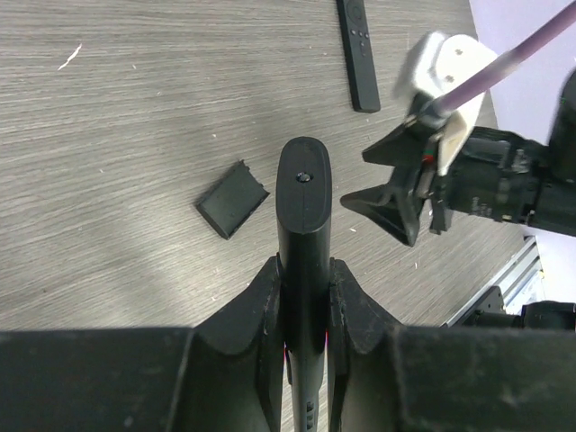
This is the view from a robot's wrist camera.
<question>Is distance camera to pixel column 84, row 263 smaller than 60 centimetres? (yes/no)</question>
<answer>Yes.</answer>
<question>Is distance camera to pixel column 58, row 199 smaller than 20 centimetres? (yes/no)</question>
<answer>No.</answer>
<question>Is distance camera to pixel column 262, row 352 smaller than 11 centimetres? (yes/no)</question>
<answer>Yes.</answer>
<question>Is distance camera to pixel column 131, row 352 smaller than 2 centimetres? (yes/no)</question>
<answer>No.</answer>
